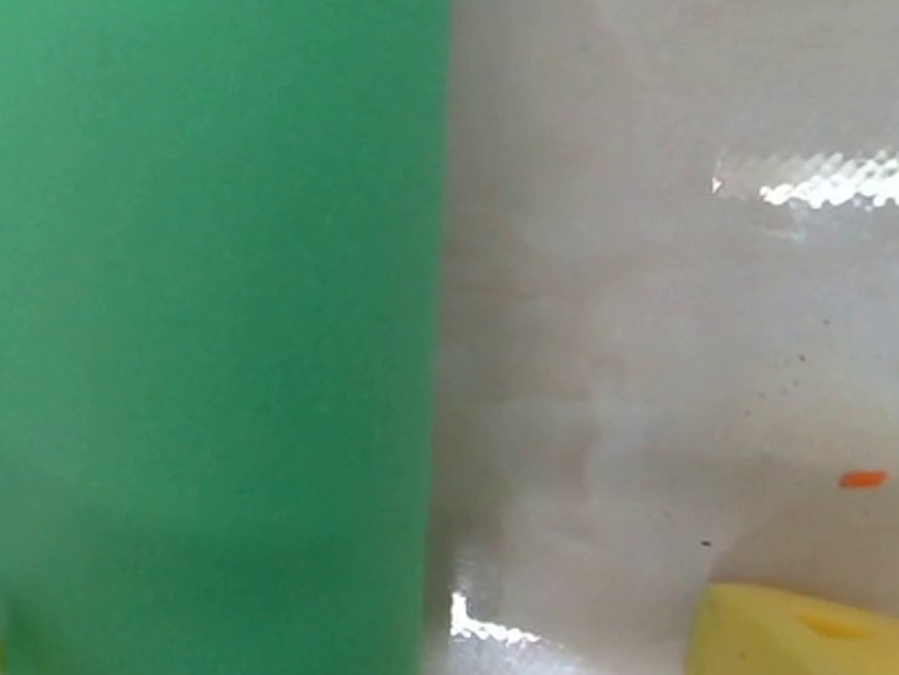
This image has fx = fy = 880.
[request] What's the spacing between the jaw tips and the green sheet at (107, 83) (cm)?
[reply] 6.2 cm
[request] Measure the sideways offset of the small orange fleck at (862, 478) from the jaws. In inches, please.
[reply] Right 2.0 in
